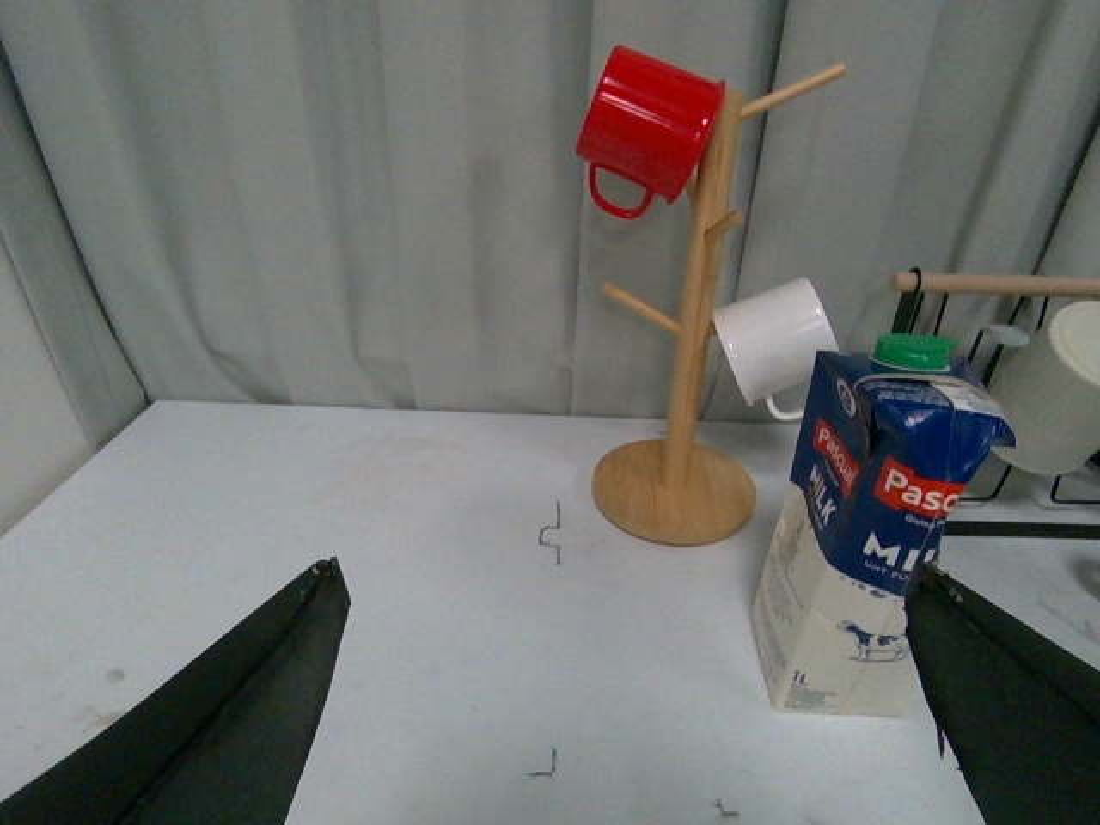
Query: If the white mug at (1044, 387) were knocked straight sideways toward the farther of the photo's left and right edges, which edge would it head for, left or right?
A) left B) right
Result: A
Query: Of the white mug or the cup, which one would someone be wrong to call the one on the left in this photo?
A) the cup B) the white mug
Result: B
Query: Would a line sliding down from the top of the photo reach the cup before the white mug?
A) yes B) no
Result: A
